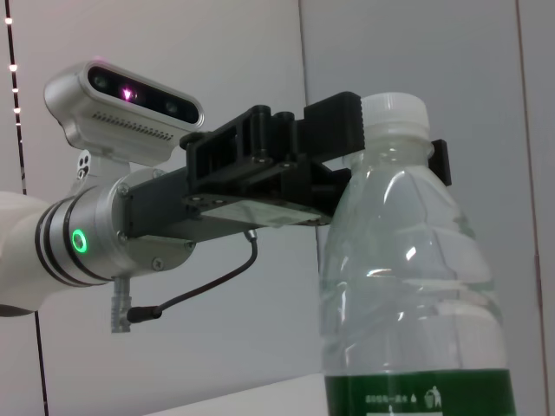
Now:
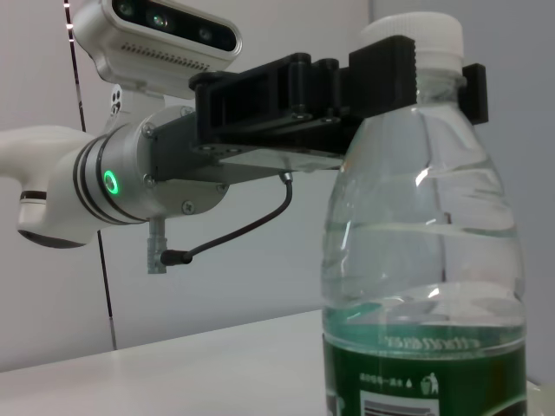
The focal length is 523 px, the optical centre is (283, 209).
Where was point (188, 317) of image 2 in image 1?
[128, 398]
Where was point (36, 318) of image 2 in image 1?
out of view
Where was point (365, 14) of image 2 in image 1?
[305, 98]
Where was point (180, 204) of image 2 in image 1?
[150, 260]
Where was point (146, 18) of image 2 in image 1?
[118, 91]
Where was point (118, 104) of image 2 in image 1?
[86, 168]
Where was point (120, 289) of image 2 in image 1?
[54, 369]
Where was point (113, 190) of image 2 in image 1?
[81, 248]
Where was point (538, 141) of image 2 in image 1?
[465, 212]
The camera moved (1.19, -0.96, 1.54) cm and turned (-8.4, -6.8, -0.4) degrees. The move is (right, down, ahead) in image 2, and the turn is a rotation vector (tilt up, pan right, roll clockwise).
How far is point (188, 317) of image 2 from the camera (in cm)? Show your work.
Same point in image 1: (128, 398)
Lens distortion: small
With the camera's turn undone = (128, 398) rotated by (8.4, 6.8, 0.4) degrees = (197, 310)
Parallax in x = 197 - 188 = 9 px, too small to triangulate
Depth ≈ 76.4 cm
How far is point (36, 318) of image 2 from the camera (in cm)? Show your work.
Same point in image 1: out of view, so can't triangulate
Depth ≈ 69.5 cm
